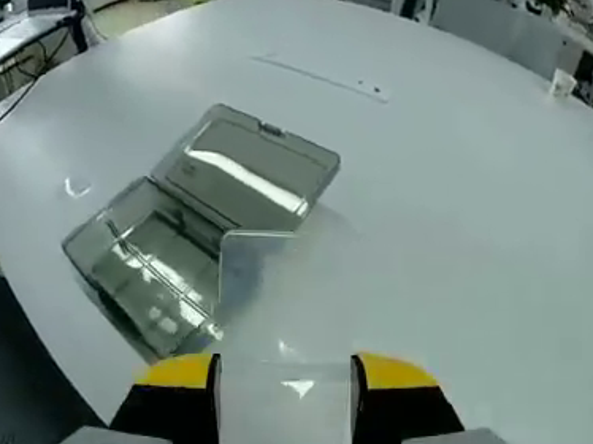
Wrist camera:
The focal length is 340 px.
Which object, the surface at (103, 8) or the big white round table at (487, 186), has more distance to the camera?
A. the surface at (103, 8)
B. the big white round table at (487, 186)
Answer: A
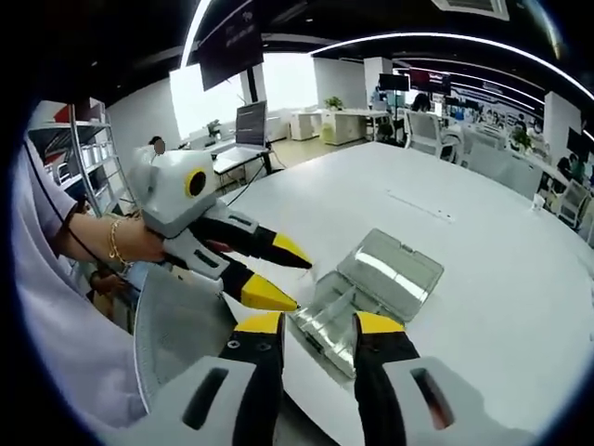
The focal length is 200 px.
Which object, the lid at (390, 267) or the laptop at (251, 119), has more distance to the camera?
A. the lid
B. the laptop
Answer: B
